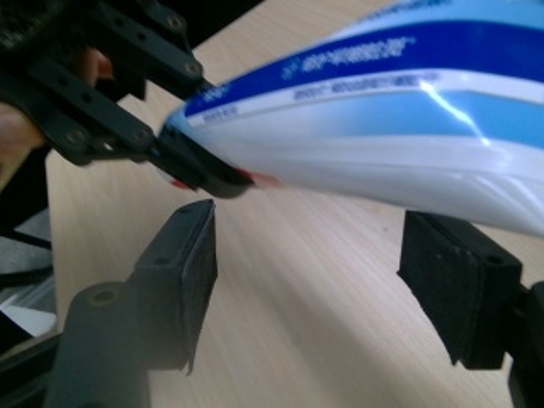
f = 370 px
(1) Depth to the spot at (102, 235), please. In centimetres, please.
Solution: 33.8
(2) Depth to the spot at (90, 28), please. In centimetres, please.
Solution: 15.3
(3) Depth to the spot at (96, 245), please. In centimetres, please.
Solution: 33.4
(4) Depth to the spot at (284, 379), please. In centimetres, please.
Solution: 19.9
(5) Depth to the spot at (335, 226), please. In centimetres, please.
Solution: 24.5
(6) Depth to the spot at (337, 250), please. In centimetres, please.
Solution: 23.4
